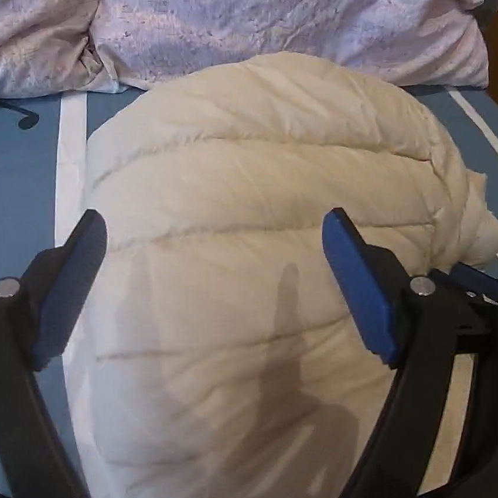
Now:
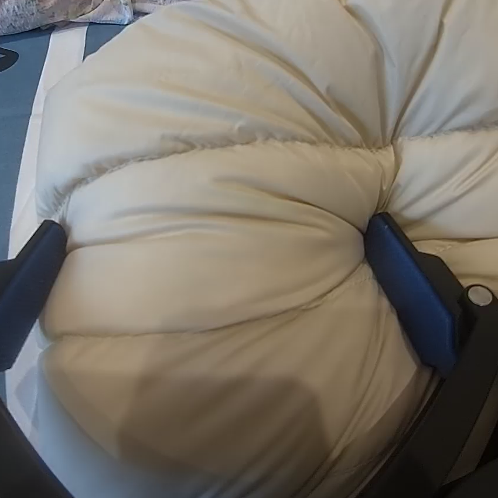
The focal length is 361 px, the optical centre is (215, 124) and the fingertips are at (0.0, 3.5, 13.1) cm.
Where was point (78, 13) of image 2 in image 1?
[80, 84]
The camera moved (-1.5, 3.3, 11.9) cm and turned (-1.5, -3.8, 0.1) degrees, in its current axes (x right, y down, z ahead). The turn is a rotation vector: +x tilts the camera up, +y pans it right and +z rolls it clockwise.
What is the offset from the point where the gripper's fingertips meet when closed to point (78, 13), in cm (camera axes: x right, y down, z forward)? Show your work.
Match in image 1: (80, 84)
Lens distortion: too large to triangulate
Estimated depth ≈ 24.7 cm
Right of the camera ≈ -10.2 cm
Down from the camera ≈ -8.3 cm
Offset = (right, down, depth) - fingertips = (-10.2, -8.3, 24.7) - (0.0, 3.5, 13.1) = (-10.2, -11.8, 11.6) cm
Between the fingers? no
